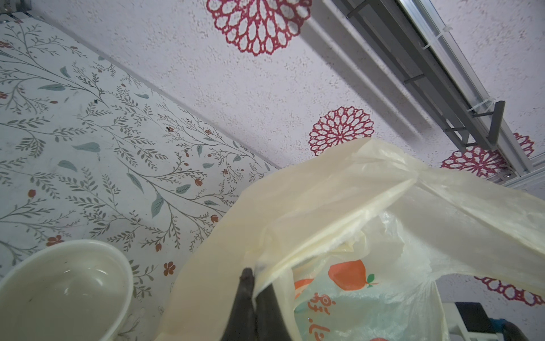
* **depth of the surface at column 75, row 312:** 19.4 cm
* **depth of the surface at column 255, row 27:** 38.6 cm
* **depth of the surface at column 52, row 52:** 34.3 cm
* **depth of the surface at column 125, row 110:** 36.4 cm
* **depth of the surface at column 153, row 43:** 41.5 cm
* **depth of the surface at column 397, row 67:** 31.7 cm
